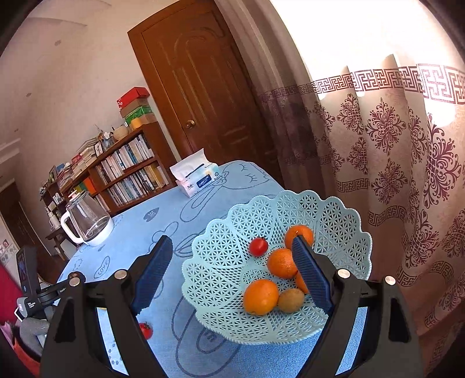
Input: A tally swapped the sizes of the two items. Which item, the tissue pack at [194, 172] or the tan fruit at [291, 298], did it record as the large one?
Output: The tan fruit
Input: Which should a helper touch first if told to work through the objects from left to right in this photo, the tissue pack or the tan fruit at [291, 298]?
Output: The tissue pack
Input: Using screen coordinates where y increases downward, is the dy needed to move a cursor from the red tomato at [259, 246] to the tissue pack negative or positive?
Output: Negative
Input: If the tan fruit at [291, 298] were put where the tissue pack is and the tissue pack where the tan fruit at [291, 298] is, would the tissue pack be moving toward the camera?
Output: Yes
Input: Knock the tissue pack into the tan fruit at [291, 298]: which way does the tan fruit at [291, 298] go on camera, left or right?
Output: Right
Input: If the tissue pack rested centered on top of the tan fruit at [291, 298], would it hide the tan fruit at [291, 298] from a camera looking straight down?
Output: Yes
